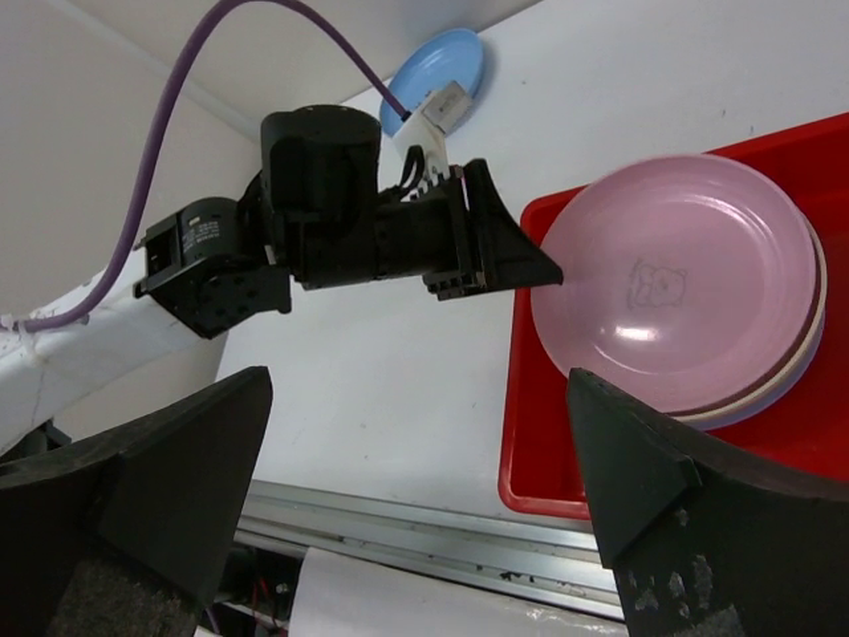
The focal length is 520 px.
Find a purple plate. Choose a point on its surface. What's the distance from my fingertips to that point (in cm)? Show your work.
Where the fingertips would meet: pixel (415, 381), depth ≈ 14.9 cm
Purple plate: pixel (682, 301), depth ≈ 40.7 cm
Ahead = object depth - fingertip depth = 40.7 - 14.9 = 25.8 cm
Right of the fingertips ≈ 19.9 cm
Down from the fingertips ≈ -2.9 cm
Straight-line distance = √(ahead² + right² + down²) = √(25.8² + 19.9² + (-2.9)²) = 32.7 cm
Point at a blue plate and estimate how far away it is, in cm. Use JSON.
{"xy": [453, 56], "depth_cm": 81.1}
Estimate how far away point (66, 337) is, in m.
0.31
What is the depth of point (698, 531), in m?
0.07
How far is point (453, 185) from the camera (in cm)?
36.1
